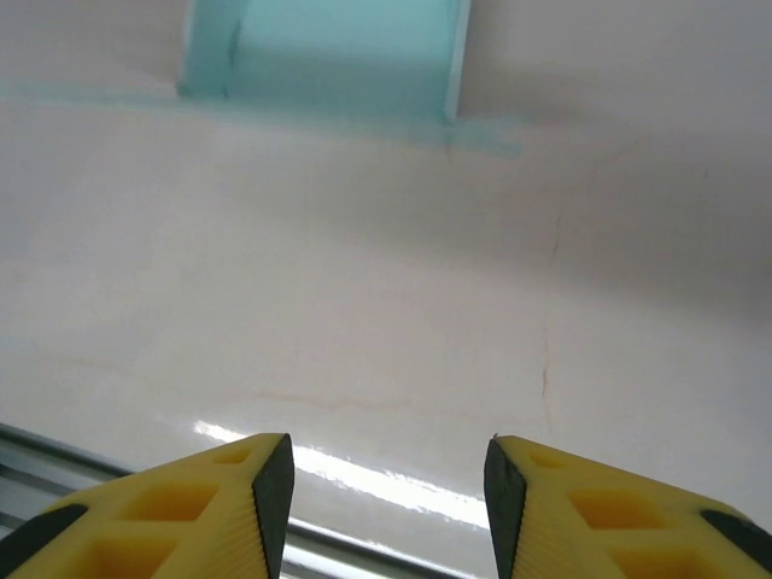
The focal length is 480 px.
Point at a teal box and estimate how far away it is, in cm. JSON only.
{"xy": [384, 59], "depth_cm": 29.1}
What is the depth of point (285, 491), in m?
0.091
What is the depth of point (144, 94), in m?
0.311
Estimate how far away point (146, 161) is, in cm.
30.8
